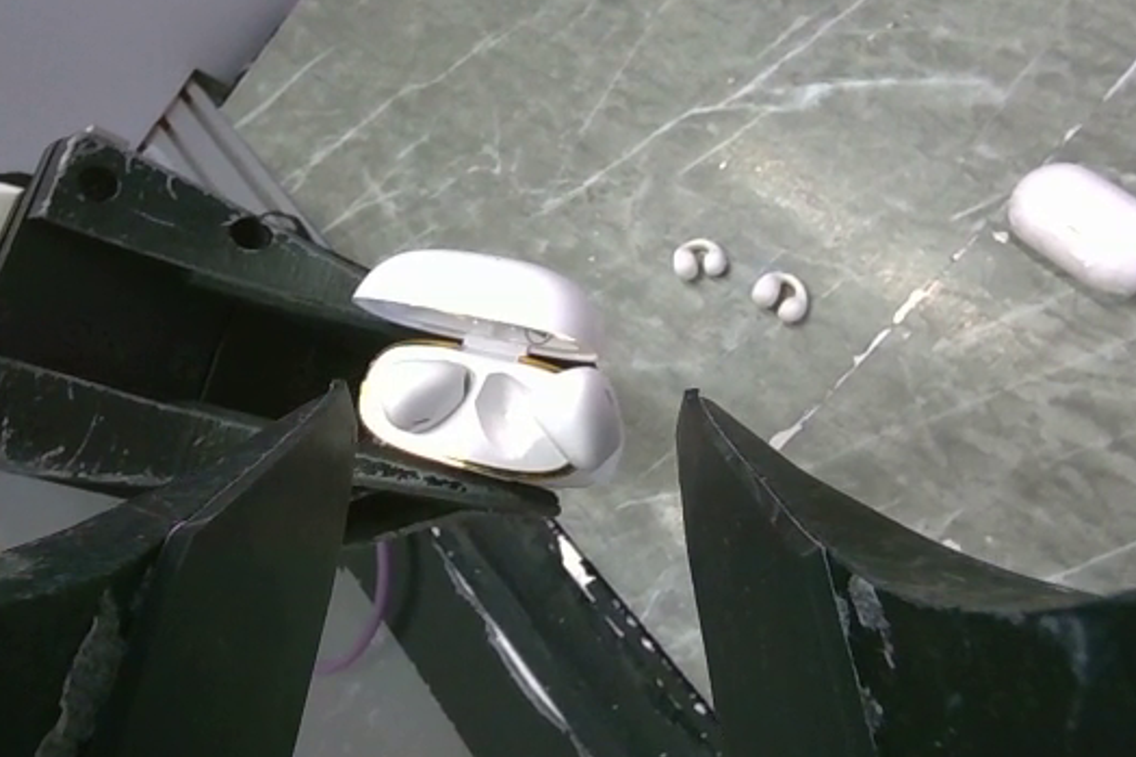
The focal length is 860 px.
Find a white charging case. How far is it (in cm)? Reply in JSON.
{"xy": [510, 322], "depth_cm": 15.4}
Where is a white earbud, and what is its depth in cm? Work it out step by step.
Position in the image: (779, 289)
Edge pixels: (758, 279), (807, 311)
Size in pixels = √((807 - 758)² + (311 - 279)²) = 59 px
True size ≈ 2.9 cm
Depth = focal length × true size / size in pixels = 860 × 2.9 / 59 = 42.3 cm
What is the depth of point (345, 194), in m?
0.598
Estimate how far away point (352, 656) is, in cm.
50.3
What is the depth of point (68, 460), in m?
0.171
